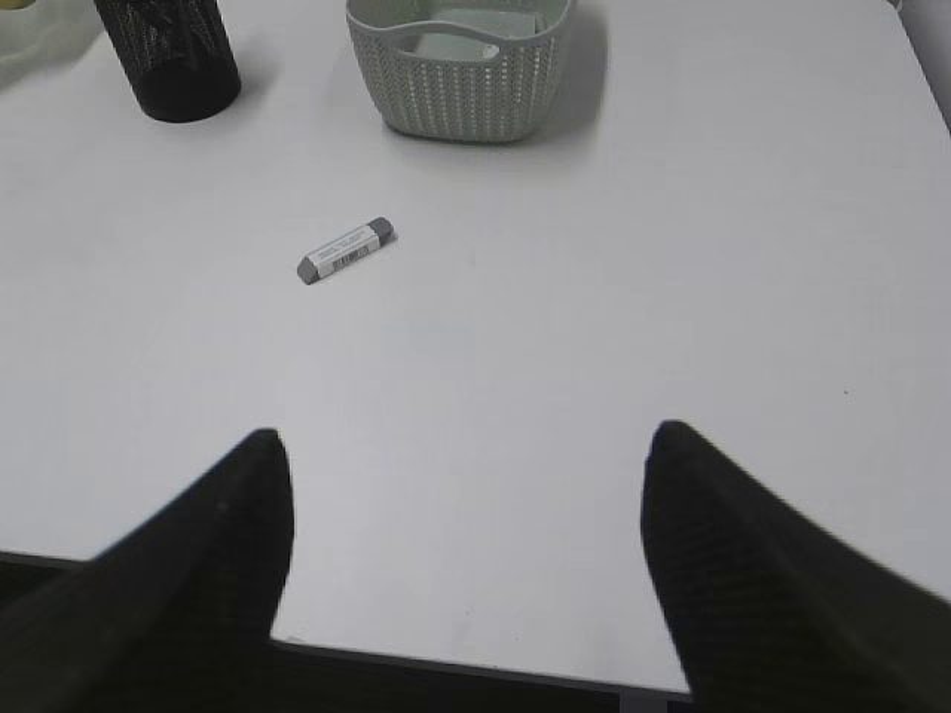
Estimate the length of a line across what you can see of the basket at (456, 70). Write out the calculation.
Actual size ≈ 13.3 cm
Edge pixels: (363, 71), (562, 71)
Size in the image = 562 - 363 = 199 px
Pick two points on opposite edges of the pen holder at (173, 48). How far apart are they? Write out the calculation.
Actual size ≈ 7.2 cm
Edge pixels: (124, 67), (225, 35)
Size in the image = √((225 - 124)² + (67 - 35)²) = 106 px
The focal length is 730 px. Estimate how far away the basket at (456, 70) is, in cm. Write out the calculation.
Depth = focal length · actual size / size in the image = 730 · 13.3 / 199 = 48.8 cm
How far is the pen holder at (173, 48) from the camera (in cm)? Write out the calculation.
Depth = focal length · actual size / size in the image = 730 · 7.2 / 106 = 49.6 cm
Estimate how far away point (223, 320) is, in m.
0.424
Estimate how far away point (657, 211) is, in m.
0.471
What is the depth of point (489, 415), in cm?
38.0
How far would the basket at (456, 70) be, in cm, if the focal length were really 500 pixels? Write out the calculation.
Depth = focal length · actual size / size in the image = 500 · 13.3 / 199 = 33.4 cm
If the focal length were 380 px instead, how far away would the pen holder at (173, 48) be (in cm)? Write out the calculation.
Depth = focal length · actual size / size in the image = 380 · 7.2 / 106 = 25.8 cm
